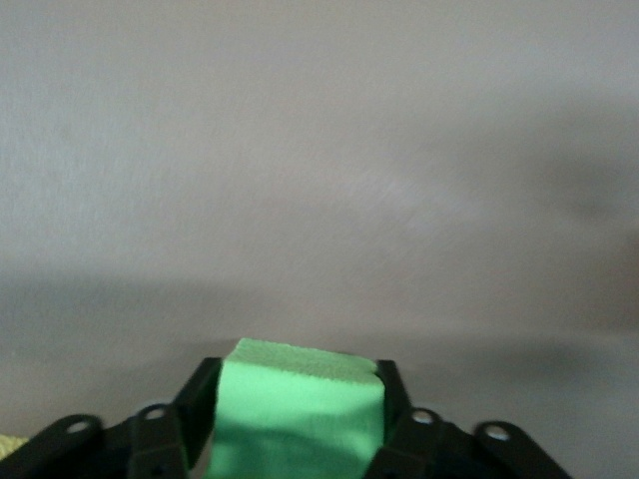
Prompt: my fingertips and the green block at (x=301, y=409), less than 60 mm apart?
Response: yep

